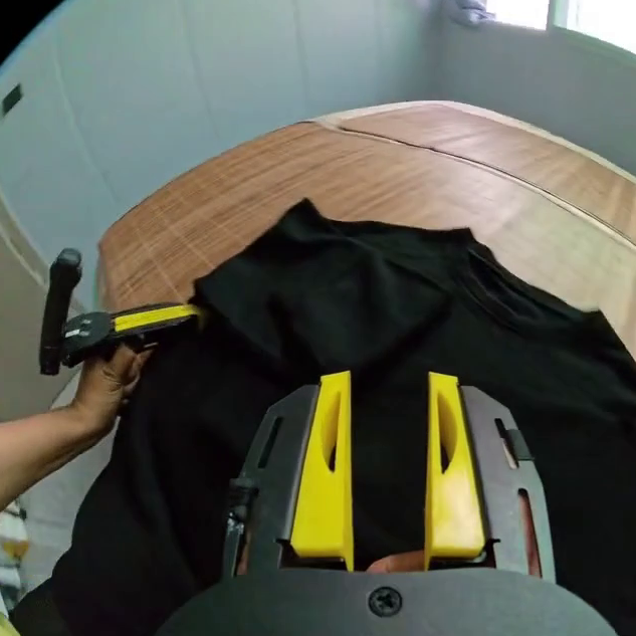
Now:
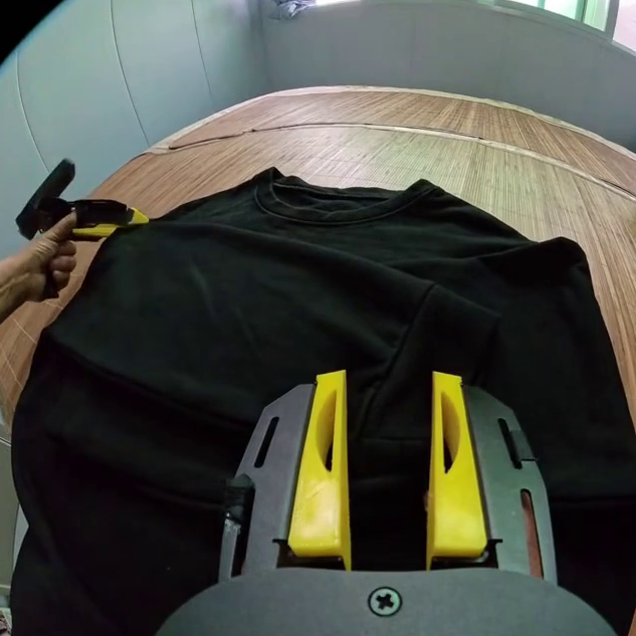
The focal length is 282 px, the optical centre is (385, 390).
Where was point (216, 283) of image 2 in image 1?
[413, 357]
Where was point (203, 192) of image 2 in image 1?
[383, 209]
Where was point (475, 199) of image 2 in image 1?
[634, 342]
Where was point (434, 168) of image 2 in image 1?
[607, 286]
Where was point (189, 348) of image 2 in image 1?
[383, 423]
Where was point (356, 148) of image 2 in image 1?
[540, 225]
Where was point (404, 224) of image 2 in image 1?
[580, 360]
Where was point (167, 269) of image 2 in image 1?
[353, 304]
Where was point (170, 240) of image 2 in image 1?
[354, 263]
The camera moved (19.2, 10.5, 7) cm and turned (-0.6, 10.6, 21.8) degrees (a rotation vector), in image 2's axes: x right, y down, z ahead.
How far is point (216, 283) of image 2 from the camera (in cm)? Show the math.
Match in image 1: (413, 357)
Lens distortion: too large to triangulate
Depth ≈ 35.6 cm
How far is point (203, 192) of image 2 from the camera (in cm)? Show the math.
Match in image 1: (383, 209)
Lens distortion: too large to triangulate
Depth ≈ 53.1 cm
